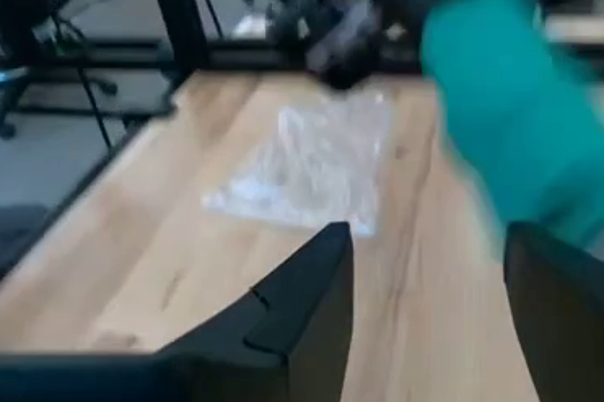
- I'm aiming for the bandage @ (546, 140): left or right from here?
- right
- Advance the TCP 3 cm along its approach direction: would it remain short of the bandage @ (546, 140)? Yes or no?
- no
